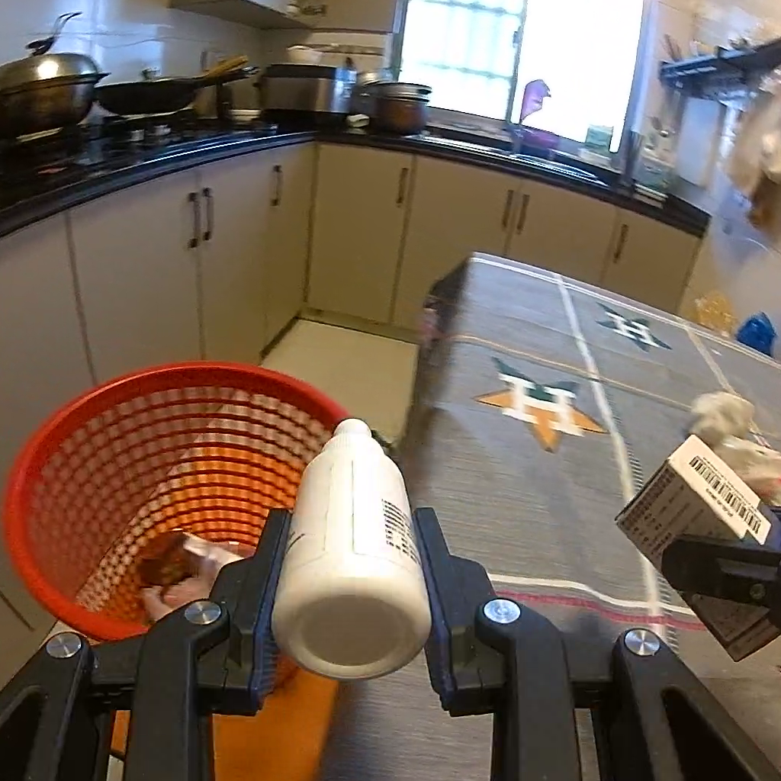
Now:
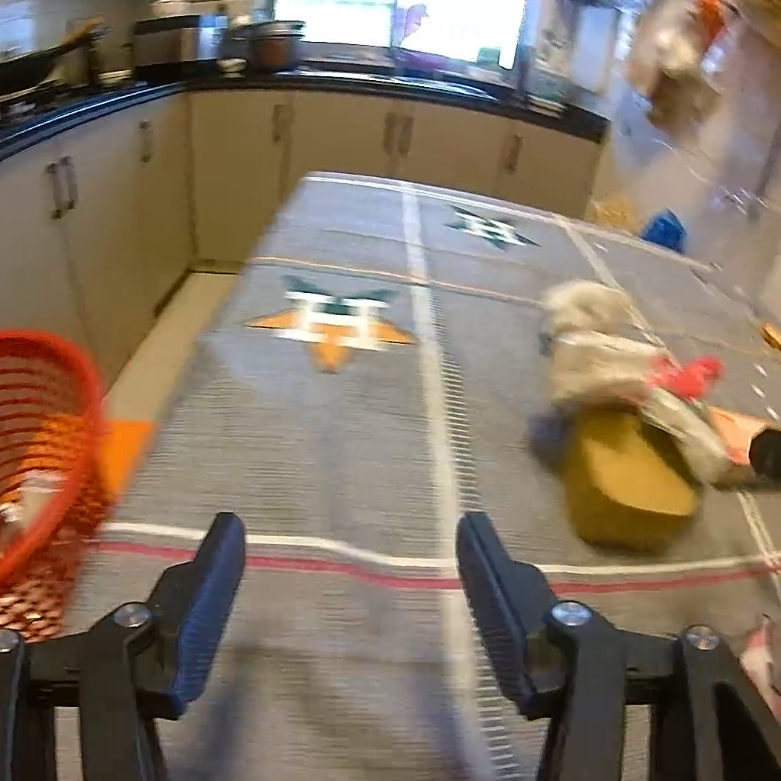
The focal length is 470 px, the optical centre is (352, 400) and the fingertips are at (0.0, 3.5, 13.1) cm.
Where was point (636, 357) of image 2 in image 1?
[776, 461]
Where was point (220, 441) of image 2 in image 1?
[482, 499]
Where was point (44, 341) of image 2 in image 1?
[278, 379]
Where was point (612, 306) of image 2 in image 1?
[744, 414]
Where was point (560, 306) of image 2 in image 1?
[707, 411]
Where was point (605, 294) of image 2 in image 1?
[740, 404]
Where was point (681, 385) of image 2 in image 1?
out of view
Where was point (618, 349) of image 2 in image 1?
[765, 454]
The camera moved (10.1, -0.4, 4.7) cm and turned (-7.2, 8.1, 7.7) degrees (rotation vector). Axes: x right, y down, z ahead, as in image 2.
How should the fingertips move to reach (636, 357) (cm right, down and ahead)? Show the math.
Match in image 1: (776, 461)
Lens distortion: too large to triangulate
Estimated depth ≈ 19.7 cm
Right of the camera ≈ 13.8 cm
Down from the camera ≈ -2.1 cm
Offset = (right, down, depth) − fingertips = (13.8, -2.1, 19.7) − (0.0, 3.5, 13.1) = (13.8, -5.6, 6.6) cm
Between the fingers? no
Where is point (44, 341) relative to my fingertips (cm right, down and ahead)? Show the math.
Match in image 1: (278, 379)
Lens distortion: too large to triangulate
Estimated depth ≈ 24.3 cm
Right of the camera ≈ -19.0 cm
Down from the camera ≈ -3.6 cm
Offset = (right, down, depth) − fingertips = (-19.0, -3.6, 24.3) − (0.0, 3.5, 13.1) = (-19.0, -7.1, 11.2) cm
Between the fingers? no
